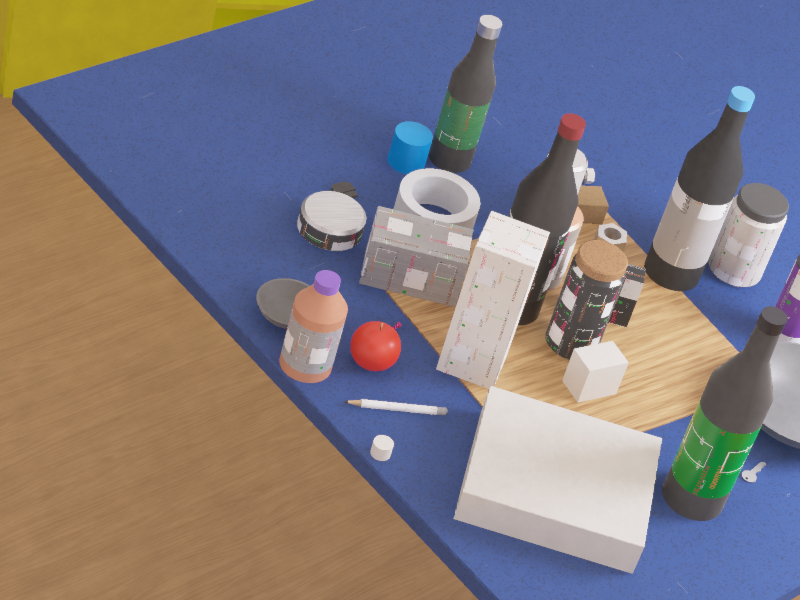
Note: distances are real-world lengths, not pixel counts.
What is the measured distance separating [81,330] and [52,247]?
8.65 inches

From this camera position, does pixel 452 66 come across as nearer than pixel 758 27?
Yes

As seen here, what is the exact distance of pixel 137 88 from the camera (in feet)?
9.950

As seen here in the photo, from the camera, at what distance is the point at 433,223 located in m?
2.837

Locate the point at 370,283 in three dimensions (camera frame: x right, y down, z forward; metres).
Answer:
(-0.037, -0.021, 2.834)

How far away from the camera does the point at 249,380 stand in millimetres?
4010

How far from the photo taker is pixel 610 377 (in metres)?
2.759

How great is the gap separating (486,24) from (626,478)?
25.62 inches

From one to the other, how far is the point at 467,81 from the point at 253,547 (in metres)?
1.090

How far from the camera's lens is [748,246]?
9.669 ft

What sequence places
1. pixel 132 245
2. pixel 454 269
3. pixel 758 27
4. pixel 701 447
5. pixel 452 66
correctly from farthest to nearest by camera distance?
1. pixel 132 245
2. pixel 758 27
3. pixel 452 66
4. pixel 454 269
5. pixel 701 447

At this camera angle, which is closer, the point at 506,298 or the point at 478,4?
the point at 506,298

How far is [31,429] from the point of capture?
3.811m

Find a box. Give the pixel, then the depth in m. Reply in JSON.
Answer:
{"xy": [492, 299], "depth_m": 2.659}

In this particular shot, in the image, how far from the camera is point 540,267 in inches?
109.42

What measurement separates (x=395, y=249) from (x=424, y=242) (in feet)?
0.130

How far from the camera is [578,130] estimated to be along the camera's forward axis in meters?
2.664

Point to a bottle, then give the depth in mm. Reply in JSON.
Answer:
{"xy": [700, 200], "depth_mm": 2862}

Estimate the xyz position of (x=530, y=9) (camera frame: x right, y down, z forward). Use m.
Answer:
(0.195, -0.435, 3.378)
